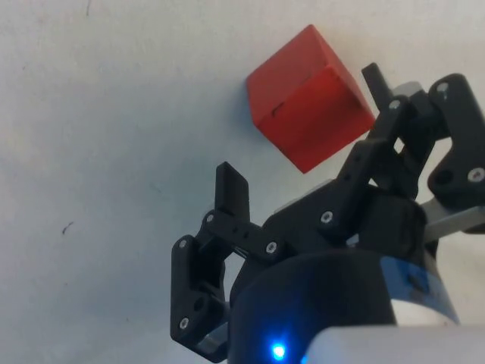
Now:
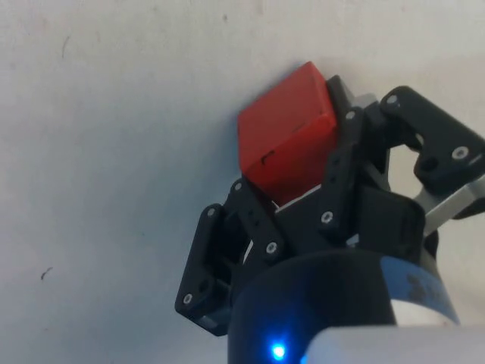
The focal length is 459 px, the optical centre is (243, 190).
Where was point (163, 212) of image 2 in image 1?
[178, 170]
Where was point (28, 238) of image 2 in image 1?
[51, 192]
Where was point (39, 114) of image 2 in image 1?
[65, 70]
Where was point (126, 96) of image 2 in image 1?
[146, 53]
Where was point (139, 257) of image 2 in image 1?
[155, 214]
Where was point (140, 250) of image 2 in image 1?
[156, 207]
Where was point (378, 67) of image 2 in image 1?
[387, 29]
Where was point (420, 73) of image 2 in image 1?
[428, 36]
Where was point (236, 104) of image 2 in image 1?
[250, 63]
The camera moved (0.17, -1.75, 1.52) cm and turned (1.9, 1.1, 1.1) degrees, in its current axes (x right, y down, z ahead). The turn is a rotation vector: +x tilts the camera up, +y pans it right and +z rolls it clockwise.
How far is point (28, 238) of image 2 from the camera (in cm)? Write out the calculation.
In image 1: (51, 192)
Lens distortion: small
Without the rotation = (51, 192) rotated by (-1.9, -1.1, -1.1) degrees = (41, 211)
Parallax in y = 211 − 238 = -27 px
Pixels from centre = 211 − 190 = 21 px
Depth = (focal length × move down − pixels from centre × move ahead) / parallax = (459 × (-1.75) − 21 × 1.52) / (-27) = (-803.25 − 31.92) / (-27) = -835.17 / (-27) = 30.9 cm
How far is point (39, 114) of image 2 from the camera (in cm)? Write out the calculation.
In image 1: (65, 70)
Lens distortion: small
Without the rotation = (65, 70) rotated by (-1.9, -1.1, -1.1) degrees = (54, 89)
Parallax in y = 89 − 114 = -25 px
Pixels from centre = 89 − 190 = -101 px
Depth = (focal length × move down − pixels from centre × move ahead) / parallax = (459 × (-1.75) − (-101) × 1.52) / (-25) = (-803.25 − (-153.52)) / (-25) = -649.73 / (-25) = 26.0 cm
